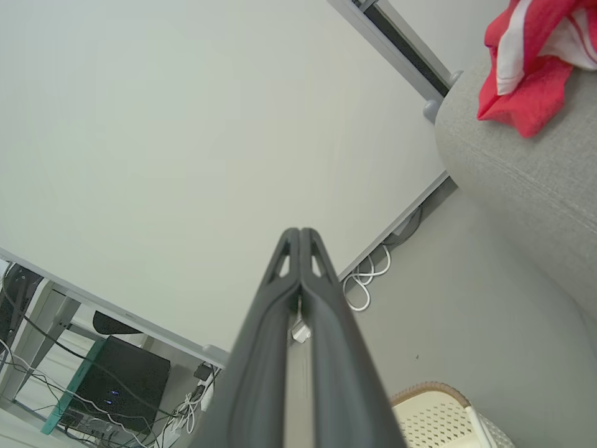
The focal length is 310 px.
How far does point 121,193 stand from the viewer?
73.4cm

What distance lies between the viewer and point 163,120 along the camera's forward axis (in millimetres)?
661

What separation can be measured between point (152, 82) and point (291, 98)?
0.946 ft

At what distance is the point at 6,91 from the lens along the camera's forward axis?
61.3 centimetres

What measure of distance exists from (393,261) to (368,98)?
17.29 inches

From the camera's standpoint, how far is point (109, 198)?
737mm

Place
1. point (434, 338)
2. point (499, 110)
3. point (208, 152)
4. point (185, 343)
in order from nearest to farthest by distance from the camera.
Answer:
1. point (499, 110)
2. point (434, 338)
3. point (208, 152)
4. point (185, 343)

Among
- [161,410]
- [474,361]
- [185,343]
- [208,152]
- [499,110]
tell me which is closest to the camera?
[499,110]

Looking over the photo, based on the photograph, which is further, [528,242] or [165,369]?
[165,369]

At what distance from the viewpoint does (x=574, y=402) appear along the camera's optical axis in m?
0.388

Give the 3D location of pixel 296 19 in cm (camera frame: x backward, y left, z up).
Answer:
(-58.7, 0.5, 40.1)

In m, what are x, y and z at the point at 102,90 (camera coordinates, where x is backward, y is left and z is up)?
(-0.625, 0.407, 0.278)

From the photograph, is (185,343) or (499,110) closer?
(499,110)

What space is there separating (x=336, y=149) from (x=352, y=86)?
138mm

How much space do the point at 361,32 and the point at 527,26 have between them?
0.471 metres

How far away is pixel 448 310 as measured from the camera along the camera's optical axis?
0.629 meters

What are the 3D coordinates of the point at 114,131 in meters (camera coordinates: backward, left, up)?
(-0.665, 0.406, 0.203)

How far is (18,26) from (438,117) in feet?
2.593

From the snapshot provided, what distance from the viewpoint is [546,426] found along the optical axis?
1.309ft

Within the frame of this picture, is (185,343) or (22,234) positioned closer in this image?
(22,234)

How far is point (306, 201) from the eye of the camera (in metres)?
0.772

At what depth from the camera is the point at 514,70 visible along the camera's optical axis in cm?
23.5

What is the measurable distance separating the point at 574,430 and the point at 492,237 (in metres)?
0.361
